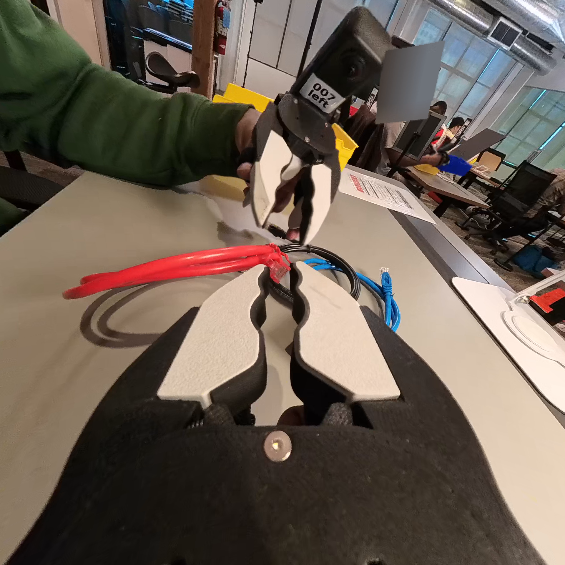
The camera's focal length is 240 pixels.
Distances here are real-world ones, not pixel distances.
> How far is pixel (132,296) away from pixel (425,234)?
roughly 58.2 cm
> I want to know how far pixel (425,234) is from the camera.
roughly 54.3 cm
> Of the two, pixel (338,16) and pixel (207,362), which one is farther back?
pixel (338,16)
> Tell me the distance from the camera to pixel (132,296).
roughly 20.8 cm
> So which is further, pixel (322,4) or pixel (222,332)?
pixel (322,4)
